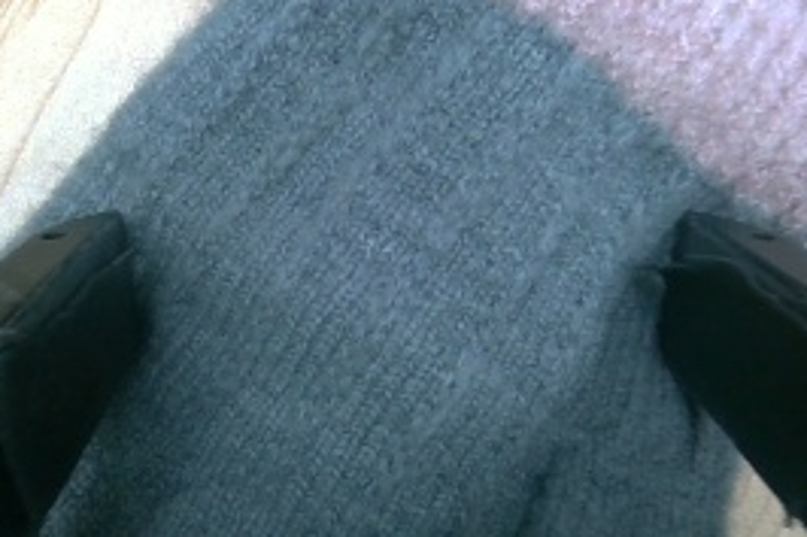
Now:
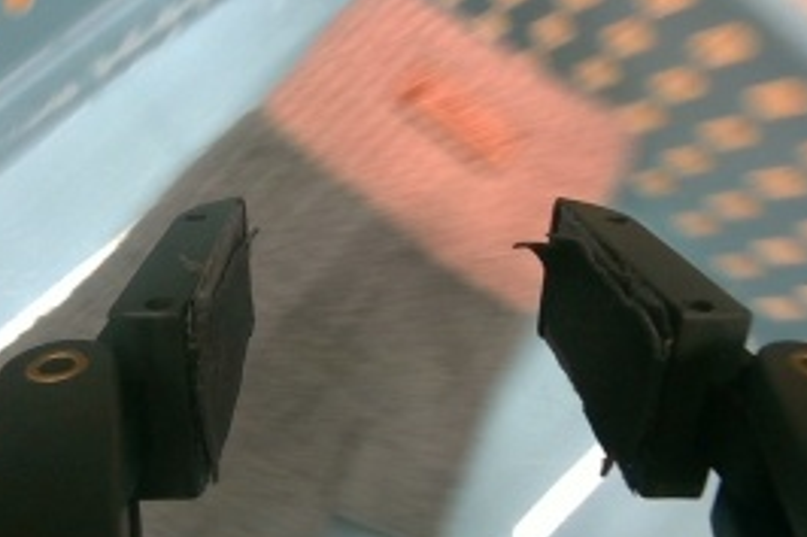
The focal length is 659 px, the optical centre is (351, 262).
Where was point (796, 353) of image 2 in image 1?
on the gripper
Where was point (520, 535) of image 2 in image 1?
out of view
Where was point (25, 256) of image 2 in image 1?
out of view
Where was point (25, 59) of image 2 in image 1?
out of view
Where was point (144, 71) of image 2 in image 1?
out of view
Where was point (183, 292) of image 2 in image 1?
on the gripper
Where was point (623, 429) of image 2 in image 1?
on the gripper
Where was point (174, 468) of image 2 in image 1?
on the gripper
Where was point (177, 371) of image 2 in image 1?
on the gripper
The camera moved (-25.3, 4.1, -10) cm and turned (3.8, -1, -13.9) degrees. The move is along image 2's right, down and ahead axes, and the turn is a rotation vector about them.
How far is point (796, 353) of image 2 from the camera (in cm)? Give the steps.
Match in image 1: it moves with the camera, so can't triangulate
Depth ≈ 7.2 cm
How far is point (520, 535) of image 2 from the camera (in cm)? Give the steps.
Match in image 1: out of view, so can't triangulate
Depth ≈ 17.2 cm
